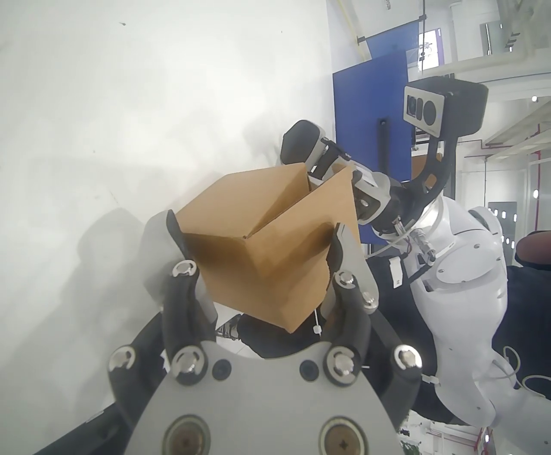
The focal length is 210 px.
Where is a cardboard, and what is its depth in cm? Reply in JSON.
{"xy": [259, 231], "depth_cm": 9.7}
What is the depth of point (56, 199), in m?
0.096
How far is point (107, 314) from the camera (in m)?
0.114
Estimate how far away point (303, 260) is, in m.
0.119
